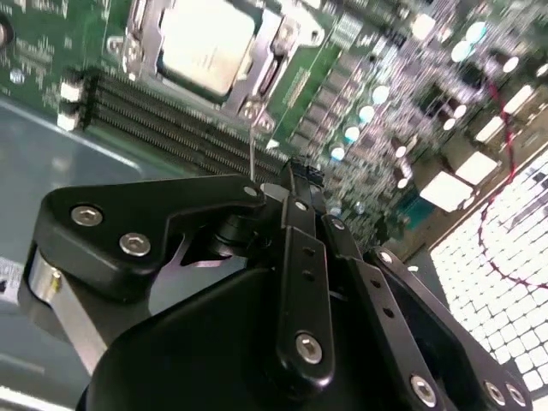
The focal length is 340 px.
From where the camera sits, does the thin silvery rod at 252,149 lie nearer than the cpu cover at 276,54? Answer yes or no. No
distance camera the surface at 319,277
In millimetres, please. It's 83 mm away.
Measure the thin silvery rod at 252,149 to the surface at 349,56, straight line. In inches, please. Around 3.1 in, point to point.
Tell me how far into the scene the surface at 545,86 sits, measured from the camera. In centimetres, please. 16.3 cm from the camera.
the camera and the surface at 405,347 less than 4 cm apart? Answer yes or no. No
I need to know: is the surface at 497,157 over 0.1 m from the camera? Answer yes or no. Yes
